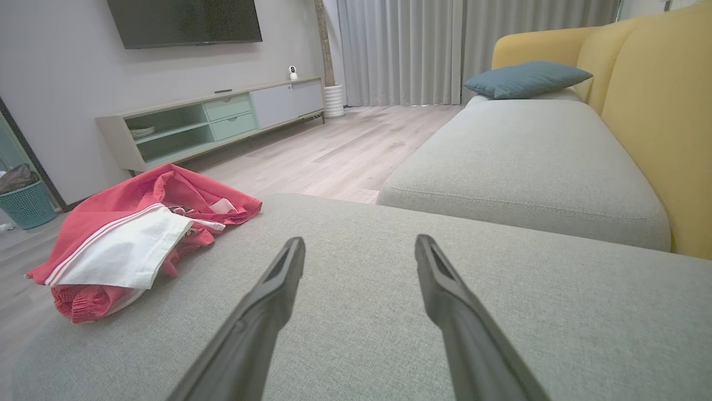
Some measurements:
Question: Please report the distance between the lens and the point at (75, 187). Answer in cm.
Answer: 171.5 cm

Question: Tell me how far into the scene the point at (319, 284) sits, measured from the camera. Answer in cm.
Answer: 31.8 cm

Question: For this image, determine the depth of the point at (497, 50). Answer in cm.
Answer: 232.5 cm

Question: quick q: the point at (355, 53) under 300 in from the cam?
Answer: yes

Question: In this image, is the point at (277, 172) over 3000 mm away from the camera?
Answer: no

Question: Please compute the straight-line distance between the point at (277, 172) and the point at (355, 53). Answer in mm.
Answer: 2813 mm

